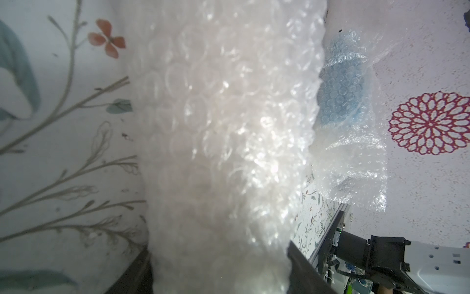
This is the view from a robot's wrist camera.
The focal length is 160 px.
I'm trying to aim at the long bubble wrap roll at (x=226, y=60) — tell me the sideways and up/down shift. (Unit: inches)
0.0 inches right and 3.4 inches up should do it.

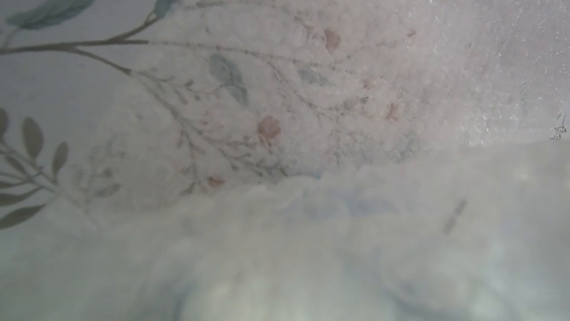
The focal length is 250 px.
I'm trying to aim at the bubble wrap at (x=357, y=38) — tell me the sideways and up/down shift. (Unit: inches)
1.2 inches right and 2.8 inches up should do it.

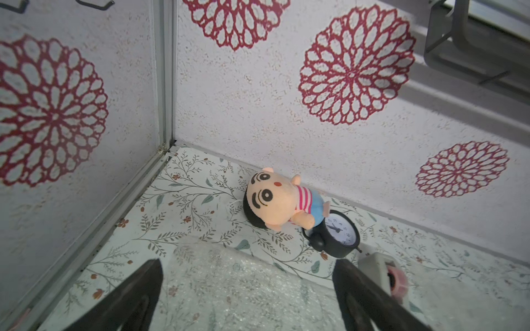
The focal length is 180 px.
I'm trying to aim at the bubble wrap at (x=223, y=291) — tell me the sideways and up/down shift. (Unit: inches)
1.7 inches left and 8.0 inches down should do it.

